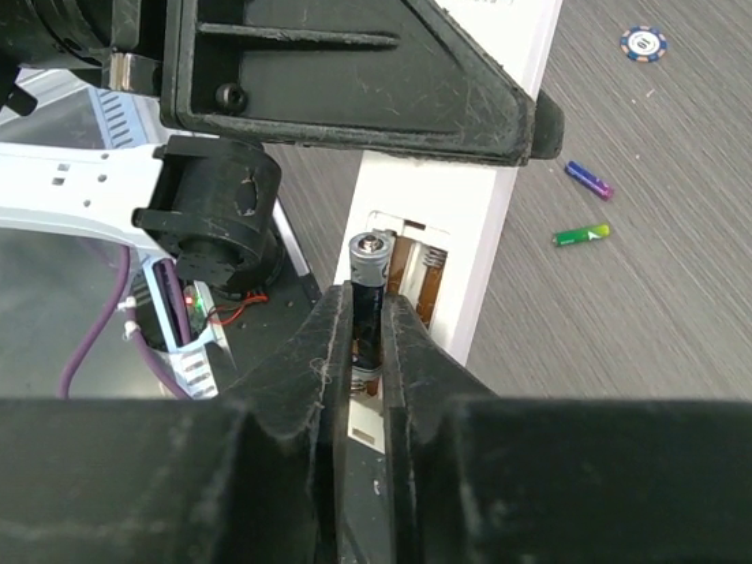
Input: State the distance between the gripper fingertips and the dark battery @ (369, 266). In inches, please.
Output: 0.6
